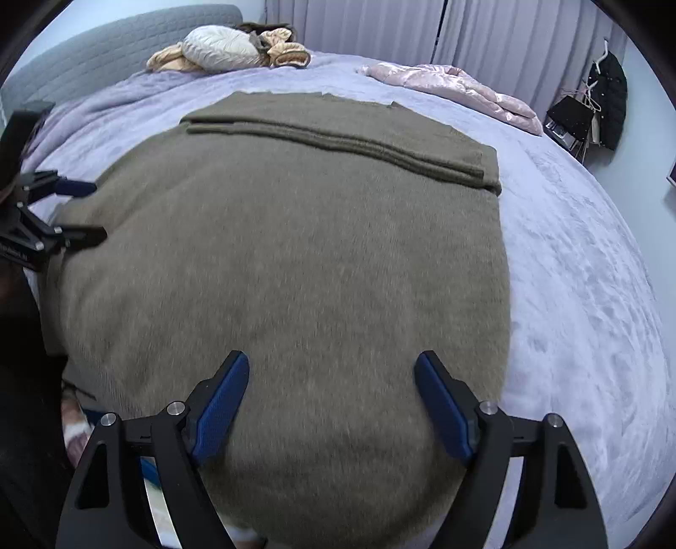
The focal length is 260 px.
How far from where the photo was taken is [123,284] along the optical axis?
116 millimetres

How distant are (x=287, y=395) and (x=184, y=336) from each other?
0.186ft

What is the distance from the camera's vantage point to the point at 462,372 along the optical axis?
10.5cm

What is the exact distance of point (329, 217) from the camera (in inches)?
6.22

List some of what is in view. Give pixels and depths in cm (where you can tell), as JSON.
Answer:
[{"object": "pale cushion", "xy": [220, 48]}, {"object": "grey headboard", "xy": [113, 46]}, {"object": "pink satin garment", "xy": [456, 91], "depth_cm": 51.7}]

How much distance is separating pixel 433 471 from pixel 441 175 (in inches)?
9.11

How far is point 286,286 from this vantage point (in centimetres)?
12.7

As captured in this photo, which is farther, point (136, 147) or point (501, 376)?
point (136, 147)

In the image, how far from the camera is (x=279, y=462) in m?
0.08

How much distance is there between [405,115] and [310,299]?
0.36 metres

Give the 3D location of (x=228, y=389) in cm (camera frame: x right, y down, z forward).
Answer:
(-3.8, 3.7, 8.6)

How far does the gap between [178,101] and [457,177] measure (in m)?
0.56

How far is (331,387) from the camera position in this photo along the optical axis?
101 mm

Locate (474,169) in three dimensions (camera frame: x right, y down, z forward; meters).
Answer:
(0.139, -0.115, 0.205)

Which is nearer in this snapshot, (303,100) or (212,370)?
(212,370)

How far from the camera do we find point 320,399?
98 millimetres

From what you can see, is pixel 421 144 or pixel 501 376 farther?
pixel 421 144

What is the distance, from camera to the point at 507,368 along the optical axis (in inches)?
4.13
